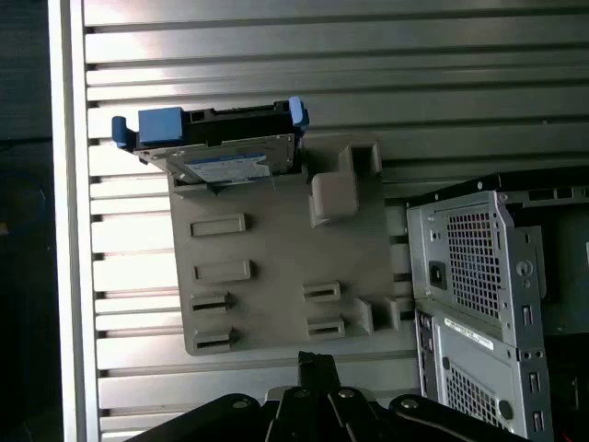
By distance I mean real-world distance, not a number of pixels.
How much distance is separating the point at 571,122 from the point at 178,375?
0.496m

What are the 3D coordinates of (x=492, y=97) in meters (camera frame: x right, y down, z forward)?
(0.213, -0.138, 0.388)

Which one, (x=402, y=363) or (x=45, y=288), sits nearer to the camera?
(x=402, y=363)

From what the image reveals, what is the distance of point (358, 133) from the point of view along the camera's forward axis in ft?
1.259

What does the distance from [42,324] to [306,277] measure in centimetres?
120.8

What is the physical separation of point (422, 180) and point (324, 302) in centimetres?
16.4

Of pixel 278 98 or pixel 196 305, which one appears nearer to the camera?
pixel 196 305

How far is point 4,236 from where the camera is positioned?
47.00 inches

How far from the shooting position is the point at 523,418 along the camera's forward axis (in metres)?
0.207

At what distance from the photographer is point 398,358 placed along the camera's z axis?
376mm

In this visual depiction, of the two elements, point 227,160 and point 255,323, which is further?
point 255,323

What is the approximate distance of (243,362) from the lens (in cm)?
37.3

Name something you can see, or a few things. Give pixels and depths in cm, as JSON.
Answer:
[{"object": "grey plate", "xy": [277, 267], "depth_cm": 37.1}]

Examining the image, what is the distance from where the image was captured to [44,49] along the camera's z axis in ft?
4.018

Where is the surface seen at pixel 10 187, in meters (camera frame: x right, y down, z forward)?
(-0.948, -0.127, 1.200)

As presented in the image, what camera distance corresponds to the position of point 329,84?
0.385 m

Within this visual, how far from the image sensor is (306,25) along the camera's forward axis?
0.387 m

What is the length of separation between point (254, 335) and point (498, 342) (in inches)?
8.74
